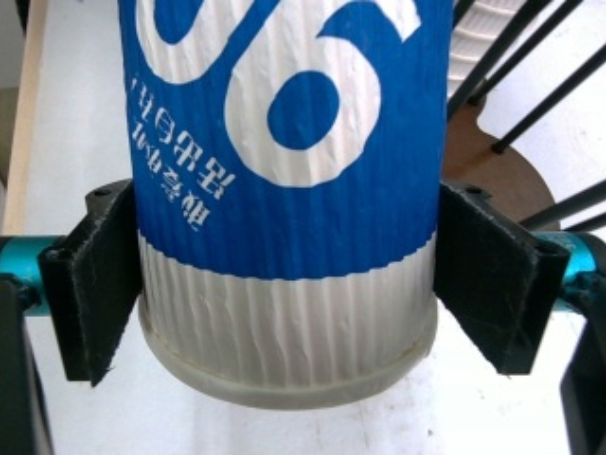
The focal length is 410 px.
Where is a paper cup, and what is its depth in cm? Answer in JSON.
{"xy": [286, 90], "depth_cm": 6.3}
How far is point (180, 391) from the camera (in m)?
0.196
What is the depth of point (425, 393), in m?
0.209
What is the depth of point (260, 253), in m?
0.073
